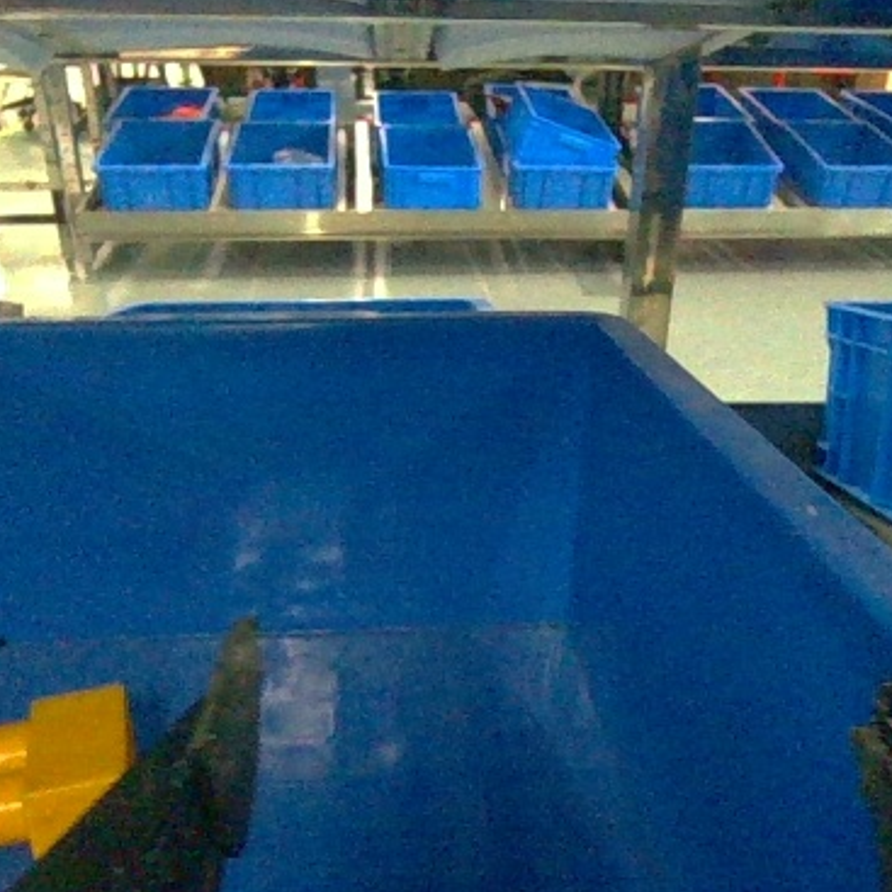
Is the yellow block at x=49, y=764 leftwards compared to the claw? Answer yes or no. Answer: Yes.
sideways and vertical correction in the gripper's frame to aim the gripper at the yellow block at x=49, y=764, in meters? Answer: left 0.160; down 0.196
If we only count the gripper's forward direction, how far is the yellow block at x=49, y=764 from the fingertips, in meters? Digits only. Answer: 0.189
